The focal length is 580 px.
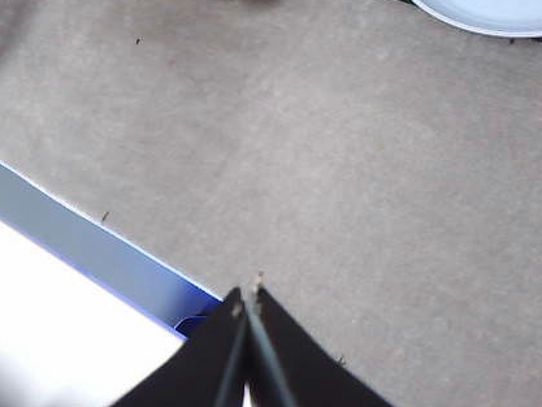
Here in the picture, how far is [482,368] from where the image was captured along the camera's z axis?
1.183 ft

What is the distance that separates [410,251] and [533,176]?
0.296 feet

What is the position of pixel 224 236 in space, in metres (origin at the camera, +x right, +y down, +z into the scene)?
(-0.035, 0.024, 0.433)

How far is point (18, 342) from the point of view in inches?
18.89

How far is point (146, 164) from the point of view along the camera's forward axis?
0.470 meters

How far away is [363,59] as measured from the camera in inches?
17.18

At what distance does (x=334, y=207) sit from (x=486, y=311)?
0.117 metres

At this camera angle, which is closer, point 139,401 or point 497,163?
point 139,401

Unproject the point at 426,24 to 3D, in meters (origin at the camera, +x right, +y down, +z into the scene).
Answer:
(0.113, -0.131, 0.429)

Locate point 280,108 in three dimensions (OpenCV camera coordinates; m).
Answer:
(0.007, -0.073, 0.446)

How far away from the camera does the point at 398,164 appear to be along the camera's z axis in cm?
40.8

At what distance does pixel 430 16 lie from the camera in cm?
43.0

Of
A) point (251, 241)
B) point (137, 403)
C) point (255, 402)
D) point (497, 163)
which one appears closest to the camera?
point (137, 403)

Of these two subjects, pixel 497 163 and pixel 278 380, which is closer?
pixel 278 380

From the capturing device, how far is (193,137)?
46.3cm

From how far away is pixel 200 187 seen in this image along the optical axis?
44.9 cm

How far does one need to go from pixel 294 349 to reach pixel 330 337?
0.301m

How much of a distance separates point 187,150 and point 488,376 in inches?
10.39

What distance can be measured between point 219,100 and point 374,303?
199mm

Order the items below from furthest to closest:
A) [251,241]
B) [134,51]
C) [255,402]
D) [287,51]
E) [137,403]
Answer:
[134,51], [287,51], [251,241], [255,402], [137,403]

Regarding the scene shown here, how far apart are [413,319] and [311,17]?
24.1cm

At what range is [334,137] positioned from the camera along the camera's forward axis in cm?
42.7

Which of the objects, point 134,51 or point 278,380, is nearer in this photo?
point 278,380
